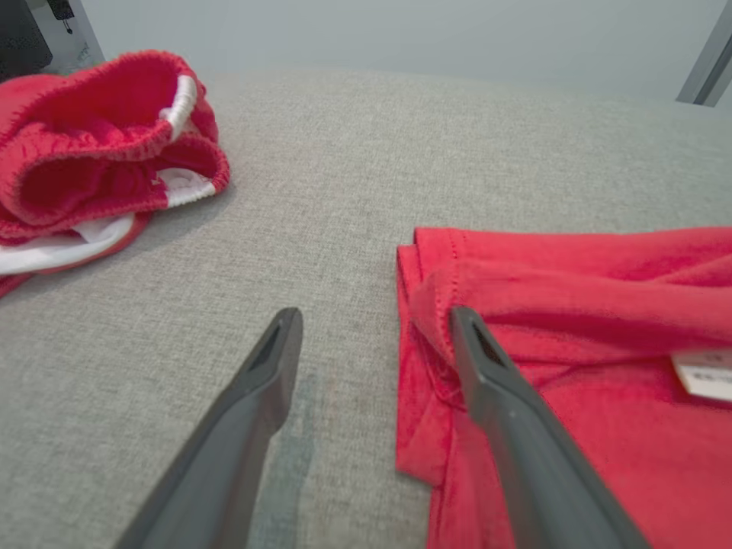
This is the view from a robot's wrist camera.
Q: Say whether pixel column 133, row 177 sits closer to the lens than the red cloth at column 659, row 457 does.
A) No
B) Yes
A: A
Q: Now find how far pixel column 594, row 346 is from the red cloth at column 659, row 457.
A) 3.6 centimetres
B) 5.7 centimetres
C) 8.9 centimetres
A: A
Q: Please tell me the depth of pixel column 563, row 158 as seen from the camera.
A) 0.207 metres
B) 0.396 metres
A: A
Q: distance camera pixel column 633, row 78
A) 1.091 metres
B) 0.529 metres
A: B
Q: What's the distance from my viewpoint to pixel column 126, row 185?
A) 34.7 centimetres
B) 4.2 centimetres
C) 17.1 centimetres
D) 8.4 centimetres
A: C
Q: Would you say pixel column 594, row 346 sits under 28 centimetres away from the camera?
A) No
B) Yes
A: B
